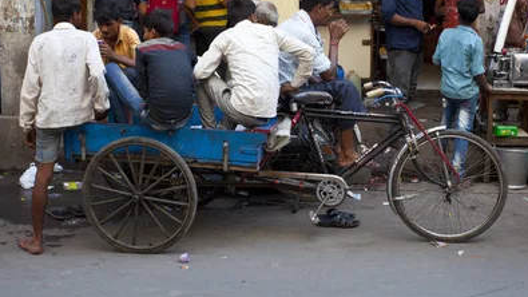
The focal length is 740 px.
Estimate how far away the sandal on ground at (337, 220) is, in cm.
571.1
